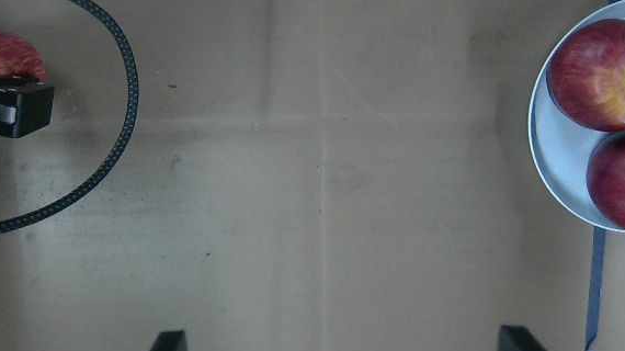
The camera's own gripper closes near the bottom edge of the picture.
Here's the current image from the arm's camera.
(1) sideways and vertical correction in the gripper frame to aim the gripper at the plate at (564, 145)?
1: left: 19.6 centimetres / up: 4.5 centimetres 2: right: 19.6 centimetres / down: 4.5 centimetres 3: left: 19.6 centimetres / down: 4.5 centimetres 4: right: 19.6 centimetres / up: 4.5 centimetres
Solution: 4
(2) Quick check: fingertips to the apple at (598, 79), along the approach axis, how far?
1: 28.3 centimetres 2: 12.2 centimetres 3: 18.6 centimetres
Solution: 3
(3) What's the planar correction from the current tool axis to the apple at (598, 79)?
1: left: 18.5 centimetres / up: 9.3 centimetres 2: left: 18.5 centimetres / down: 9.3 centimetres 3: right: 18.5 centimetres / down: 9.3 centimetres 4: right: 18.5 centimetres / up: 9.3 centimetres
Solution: 4
